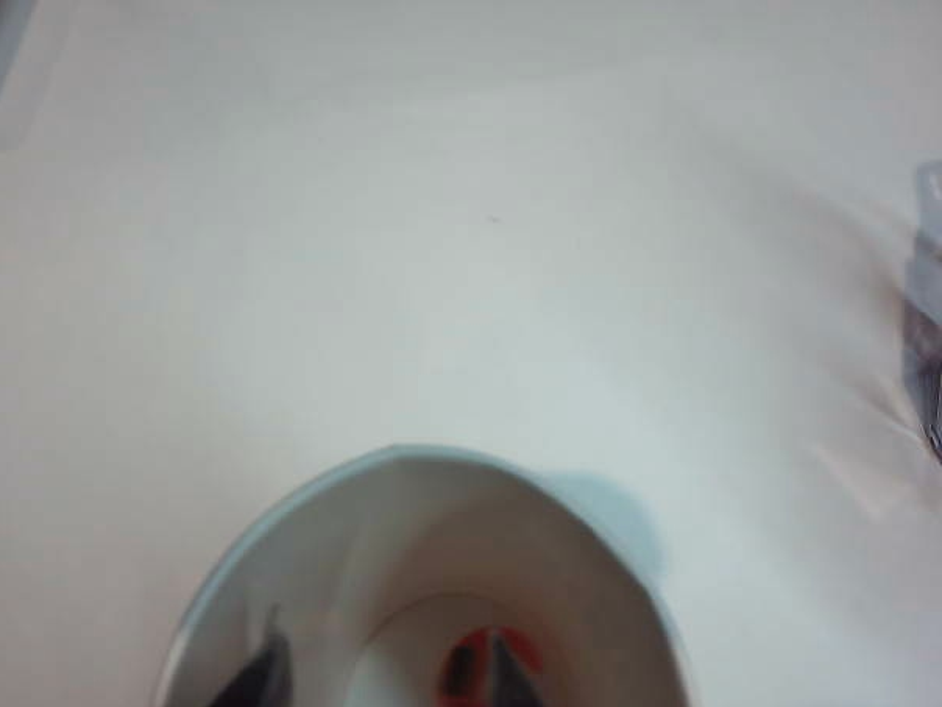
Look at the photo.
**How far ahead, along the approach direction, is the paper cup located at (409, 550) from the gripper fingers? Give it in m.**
0.039

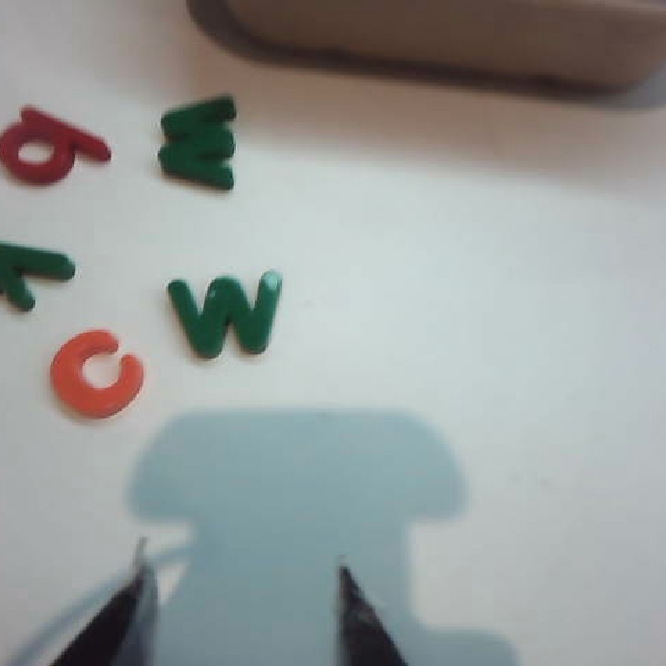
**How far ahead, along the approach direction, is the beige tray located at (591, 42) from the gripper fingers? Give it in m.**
0.137

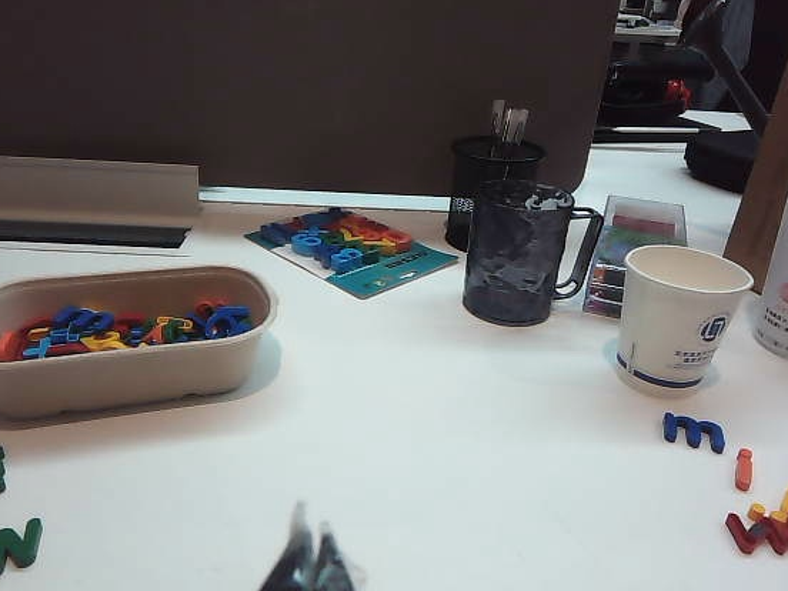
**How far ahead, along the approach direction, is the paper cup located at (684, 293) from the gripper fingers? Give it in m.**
0.275

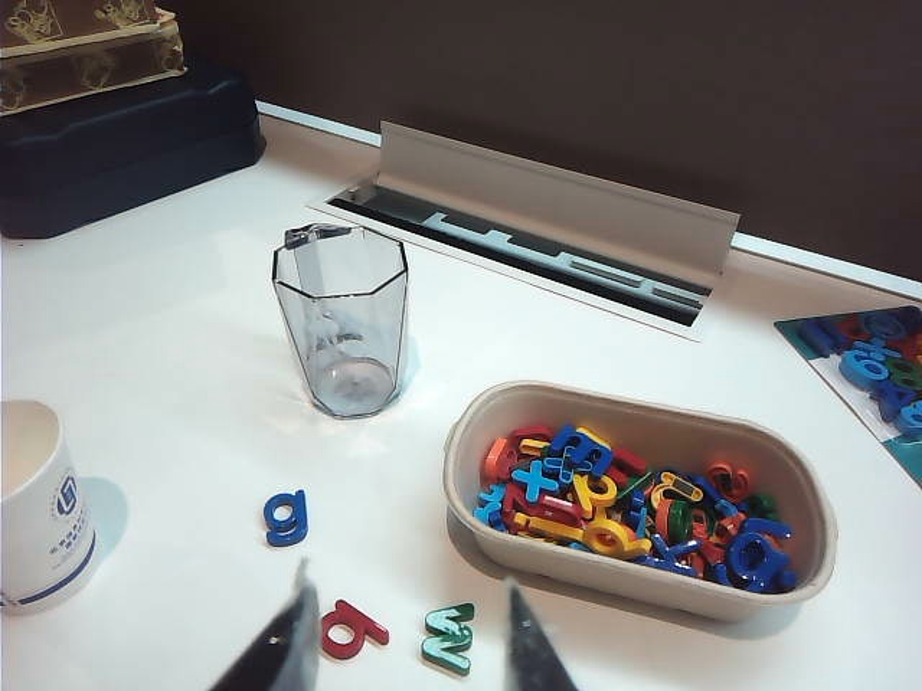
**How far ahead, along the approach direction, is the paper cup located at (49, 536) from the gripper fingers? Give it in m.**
0.142

